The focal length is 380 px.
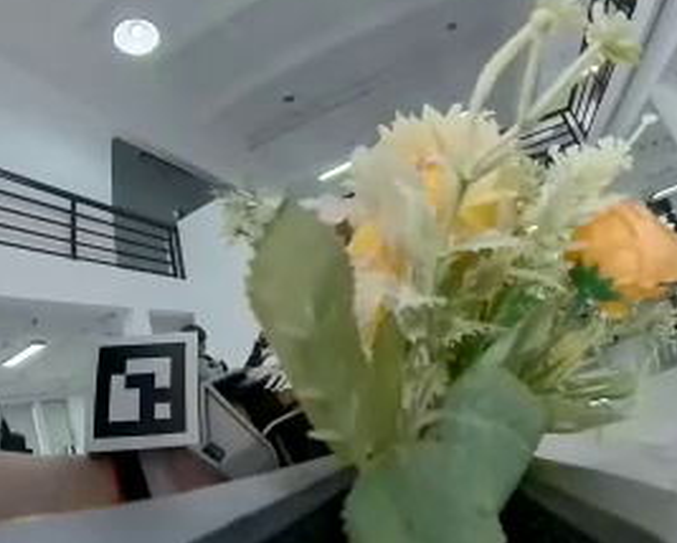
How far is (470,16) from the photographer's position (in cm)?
517.6

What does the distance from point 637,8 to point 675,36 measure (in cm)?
38.6

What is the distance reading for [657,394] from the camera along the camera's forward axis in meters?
0.403

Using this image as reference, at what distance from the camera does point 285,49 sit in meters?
5.466

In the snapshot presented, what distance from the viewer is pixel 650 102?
242.9 centimetres

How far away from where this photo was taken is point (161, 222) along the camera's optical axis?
5.214 m

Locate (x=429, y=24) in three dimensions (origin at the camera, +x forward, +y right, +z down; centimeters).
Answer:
(531.0, 128.2, -395.1)

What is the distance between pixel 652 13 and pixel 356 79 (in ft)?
16.808

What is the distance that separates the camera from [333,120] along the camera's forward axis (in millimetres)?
7144

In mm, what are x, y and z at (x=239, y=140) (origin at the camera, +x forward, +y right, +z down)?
(7125, -1912, -2414)

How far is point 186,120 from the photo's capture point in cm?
617.1

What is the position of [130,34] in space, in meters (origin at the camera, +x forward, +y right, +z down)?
(3.617, -2.314, -2.428)

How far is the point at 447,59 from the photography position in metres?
6.064

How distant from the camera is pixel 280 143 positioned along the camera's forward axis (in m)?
7.422

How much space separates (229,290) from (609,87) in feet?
15.713

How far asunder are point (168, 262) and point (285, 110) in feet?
11.093
